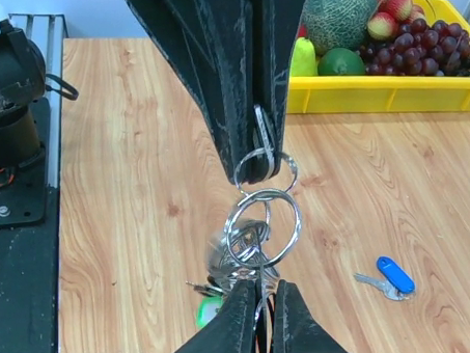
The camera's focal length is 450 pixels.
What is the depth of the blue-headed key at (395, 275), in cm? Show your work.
True size ≈ 4.9 cm
Edge pixels: (378, 258), (412, 292)
Size in the image = √((412 − 378)² + (292 − 258)²) = 48 px
Depth = focal length × true size / size in the image = 450 × 4.9 / 48 = 45.9 cm
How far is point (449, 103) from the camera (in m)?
0.643
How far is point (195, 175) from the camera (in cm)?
51.7
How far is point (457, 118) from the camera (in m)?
0.658
